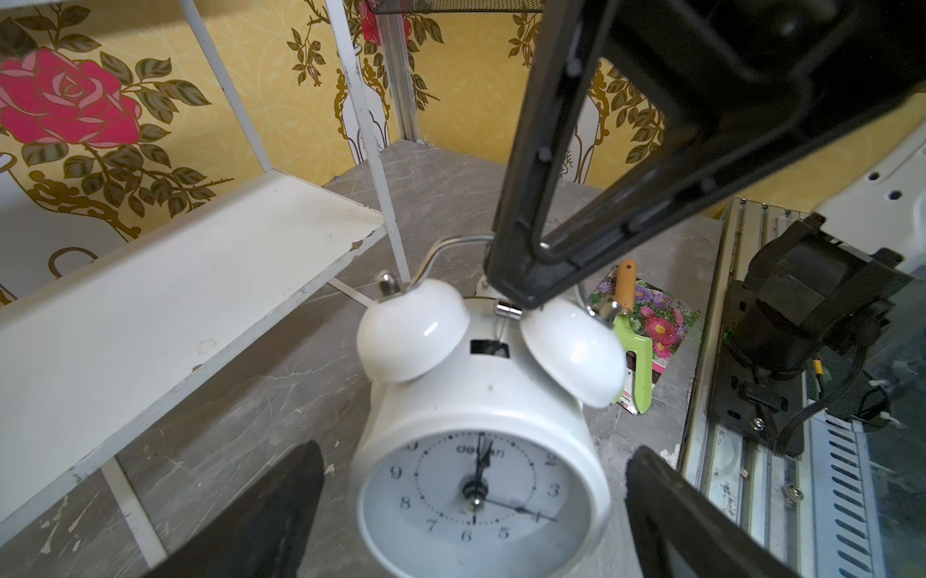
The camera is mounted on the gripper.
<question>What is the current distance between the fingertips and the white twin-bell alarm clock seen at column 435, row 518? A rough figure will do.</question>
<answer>1 inch.</answer>
